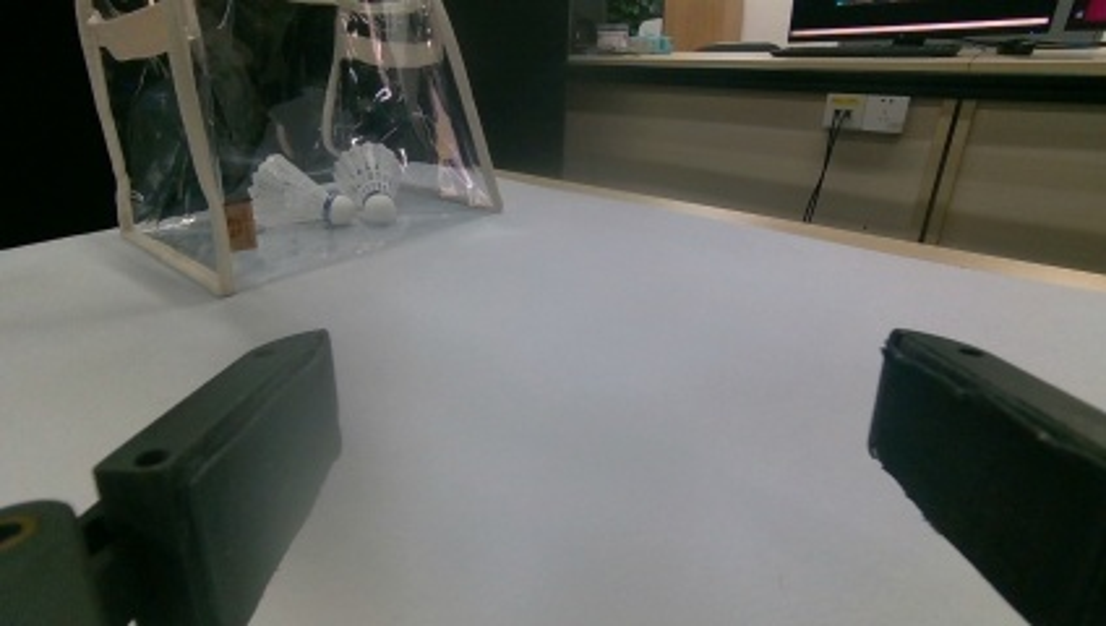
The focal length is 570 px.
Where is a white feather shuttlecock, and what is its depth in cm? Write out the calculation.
Pixel: (366, 165)
Edges: (367, 144), (367, 220)
Apparent size = 220 - 144 = 76 px
True size ≈ 5.8 cm
Distance = focal length · true size / apparent size = 570 · 5.8 / 76 = 43.5 cm
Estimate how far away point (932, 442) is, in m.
0.074
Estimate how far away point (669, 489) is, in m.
0.205
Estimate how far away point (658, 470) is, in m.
0.213
